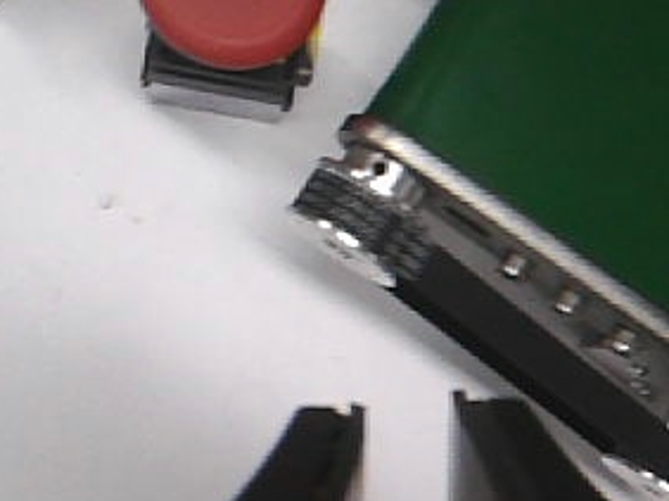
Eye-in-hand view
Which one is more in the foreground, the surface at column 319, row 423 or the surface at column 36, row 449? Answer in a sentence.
The surface at column 319, row 423 and the surface at column 36, row 449 differ in depth, and the closer of them is the surface at column 319, row 423.
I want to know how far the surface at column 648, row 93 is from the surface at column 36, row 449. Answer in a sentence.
As the crow flies, the surface at column 648, row 93 to the surface at column 36, row 449 is 17 cm.
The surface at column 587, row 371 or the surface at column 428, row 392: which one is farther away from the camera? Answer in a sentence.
Out of the surface at column 587, row 371 and the surface at column 428, row 392, the one further from the camera is the surface at column 428, row 392.
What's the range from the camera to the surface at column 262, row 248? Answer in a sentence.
The camera sees the surface at column 262, row 248 at a depth of 30 cm.
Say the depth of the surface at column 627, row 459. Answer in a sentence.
The surface at column 627, row 459 appears at a camera distance of 27 cm.
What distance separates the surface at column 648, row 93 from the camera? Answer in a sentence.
The z-distance from the camera to the surface at column 648, row 93 is 24 cm.
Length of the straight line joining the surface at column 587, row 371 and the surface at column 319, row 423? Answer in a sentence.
A string stretched from the surface at column 587, row 371 to the surface at column 319, row 423 would measure 14 cm.
